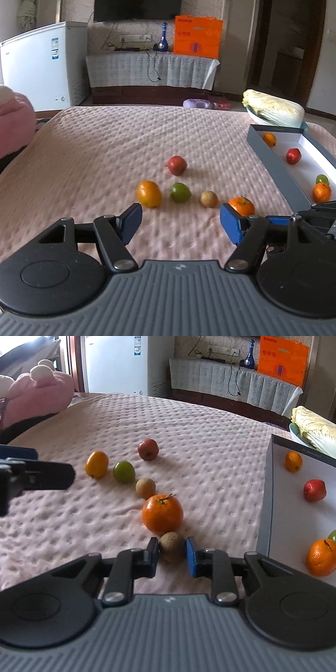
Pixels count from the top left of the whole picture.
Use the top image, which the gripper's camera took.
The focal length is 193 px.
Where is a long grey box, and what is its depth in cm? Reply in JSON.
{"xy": [272, 165], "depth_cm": 32.9}
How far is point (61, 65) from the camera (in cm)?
127.5
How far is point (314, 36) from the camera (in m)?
1.725
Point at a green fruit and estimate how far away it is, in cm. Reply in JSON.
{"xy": [180, 192], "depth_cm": 26.3}
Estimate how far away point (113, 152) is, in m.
0.352
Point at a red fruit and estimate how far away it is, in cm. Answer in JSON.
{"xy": [177, 165], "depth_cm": 30.7}
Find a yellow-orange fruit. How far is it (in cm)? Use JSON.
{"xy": [149, 194], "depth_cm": 24.7}
